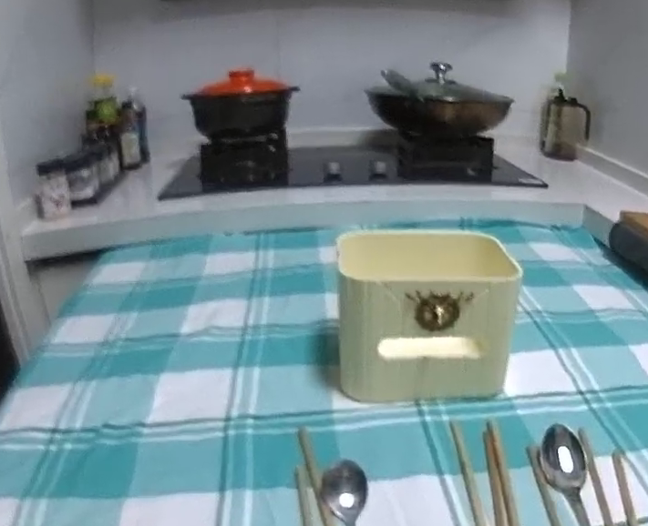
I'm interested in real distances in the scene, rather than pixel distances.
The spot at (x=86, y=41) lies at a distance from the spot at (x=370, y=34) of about 0.71 m.
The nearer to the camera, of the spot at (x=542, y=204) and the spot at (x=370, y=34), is the spot at (x=542, y=204).
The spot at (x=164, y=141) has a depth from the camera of 1.45 m.
